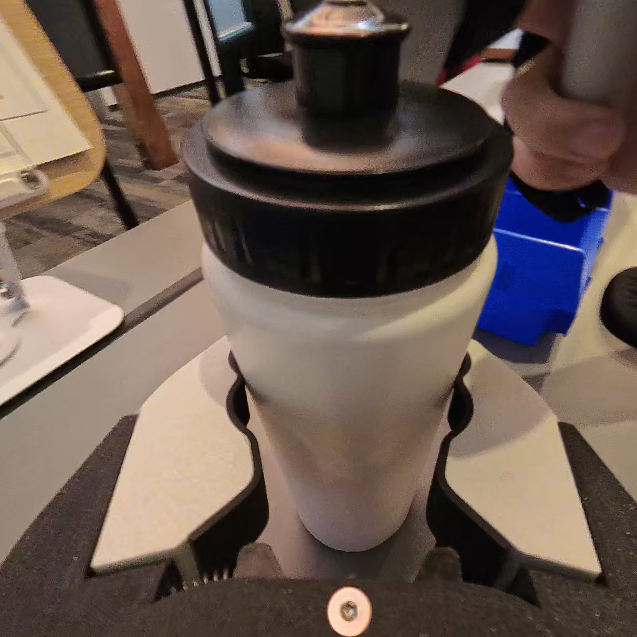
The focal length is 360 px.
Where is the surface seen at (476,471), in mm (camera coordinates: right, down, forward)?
(33, 32, 69)

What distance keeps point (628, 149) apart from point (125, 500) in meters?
0.196

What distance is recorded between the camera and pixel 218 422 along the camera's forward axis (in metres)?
0.087

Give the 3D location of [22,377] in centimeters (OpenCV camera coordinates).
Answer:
(-24.4, 5.4, 32.3)

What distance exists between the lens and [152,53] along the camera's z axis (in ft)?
15.130

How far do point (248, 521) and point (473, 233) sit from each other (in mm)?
70

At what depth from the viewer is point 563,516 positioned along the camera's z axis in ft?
0.191

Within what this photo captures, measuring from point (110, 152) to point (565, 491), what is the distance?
400.4 centimetres

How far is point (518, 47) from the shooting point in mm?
149

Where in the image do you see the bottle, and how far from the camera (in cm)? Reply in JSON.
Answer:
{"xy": [347, 395], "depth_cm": 8.1}

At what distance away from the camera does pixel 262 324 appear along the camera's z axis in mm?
73

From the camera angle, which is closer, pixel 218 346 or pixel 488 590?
pixel 488 590

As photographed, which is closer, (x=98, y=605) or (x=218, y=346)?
(x=98, y=605)

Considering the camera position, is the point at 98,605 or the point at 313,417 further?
the point at 313,417

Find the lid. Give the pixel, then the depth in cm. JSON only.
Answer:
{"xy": [345, 210], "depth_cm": 5.5}

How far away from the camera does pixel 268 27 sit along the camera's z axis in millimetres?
2916

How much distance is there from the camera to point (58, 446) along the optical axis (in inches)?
10.64

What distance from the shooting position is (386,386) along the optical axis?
0.258 feet

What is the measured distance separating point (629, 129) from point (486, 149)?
115 millimetres

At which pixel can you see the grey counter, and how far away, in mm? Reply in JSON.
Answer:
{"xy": [65, 432], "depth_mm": 279}
